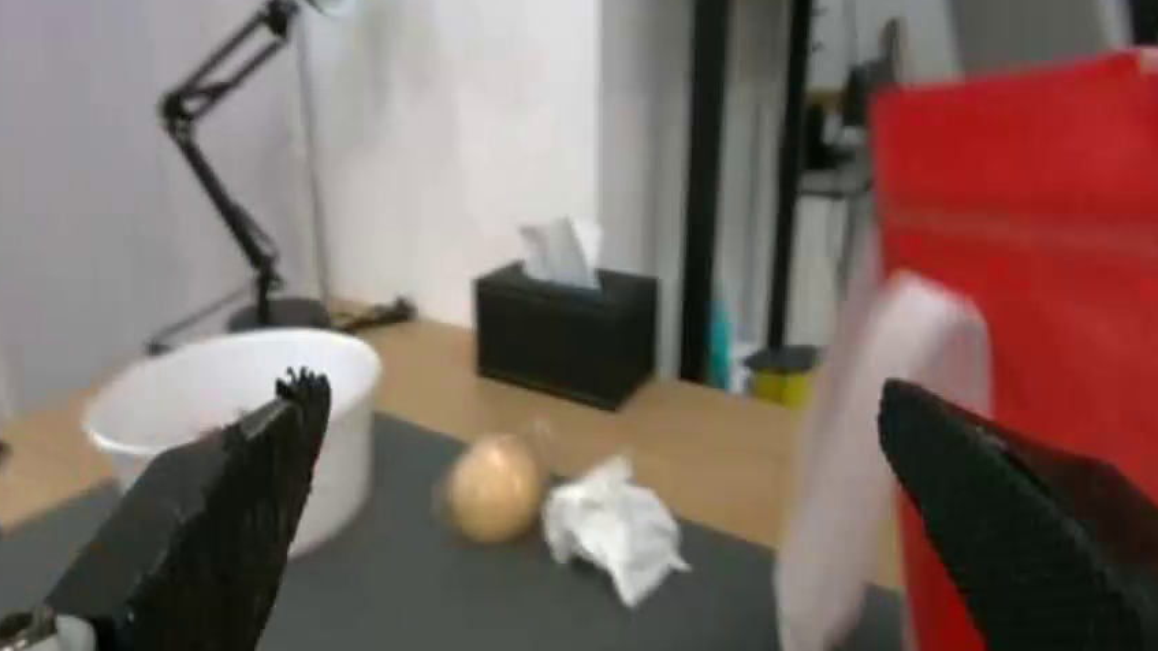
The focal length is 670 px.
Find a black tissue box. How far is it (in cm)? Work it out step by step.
Pixel: (570, 342)
Endpoints: (476, 328), (654, 344)
Span in the image = √((654 − 476)² + (344 − 328)²) = 179 px
Physical span ≈ 22.1 cm
Distance = focal length × physical span / span in the image = 670 × 22.1 / 179 = 82.7 cm
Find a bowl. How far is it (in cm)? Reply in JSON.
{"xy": [174, 397], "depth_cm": 62.5}
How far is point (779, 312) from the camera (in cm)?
145.0
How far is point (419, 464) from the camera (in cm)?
67.7
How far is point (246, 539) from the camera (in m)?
0.095
